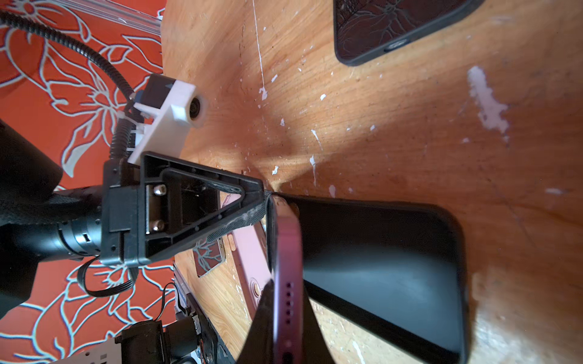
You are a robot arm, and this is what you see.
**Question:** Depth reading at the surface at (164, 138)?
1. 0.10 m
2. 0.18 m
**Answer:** 2

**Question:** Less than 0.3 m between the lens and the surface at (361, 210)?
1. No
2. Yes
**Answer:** 2

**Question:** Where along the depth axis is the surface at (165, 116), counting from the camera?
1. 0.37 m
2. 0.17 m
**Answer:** 2

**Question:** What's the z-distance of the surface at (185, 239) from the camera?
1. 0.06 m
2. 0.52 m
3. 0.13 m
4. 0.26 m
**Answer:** 3

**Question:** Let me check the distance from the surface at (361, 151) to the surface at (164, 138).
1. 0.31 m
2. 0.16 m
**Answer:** 2

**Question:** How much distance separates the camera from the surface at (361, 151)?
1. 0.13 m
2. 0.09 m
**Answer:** 1

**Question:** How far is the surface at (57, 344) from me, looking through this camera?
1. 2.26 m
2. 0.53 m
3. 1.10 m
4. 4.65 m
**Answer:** 2

